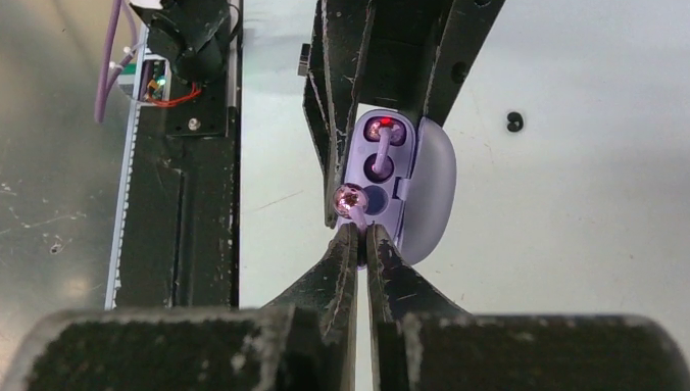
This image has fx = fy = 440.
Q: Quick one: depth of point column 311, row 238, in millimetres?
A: 503
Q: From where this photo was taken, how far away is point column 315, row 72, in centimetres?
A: 22.2
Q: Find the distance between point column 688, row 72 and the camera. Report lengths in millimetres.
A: 599
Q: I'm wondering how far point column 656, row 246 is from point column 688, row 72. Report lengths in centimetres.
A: 28.1
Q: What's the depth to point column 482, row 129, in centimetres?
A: 55.7
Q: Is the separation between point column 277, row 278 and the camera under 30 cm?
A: no
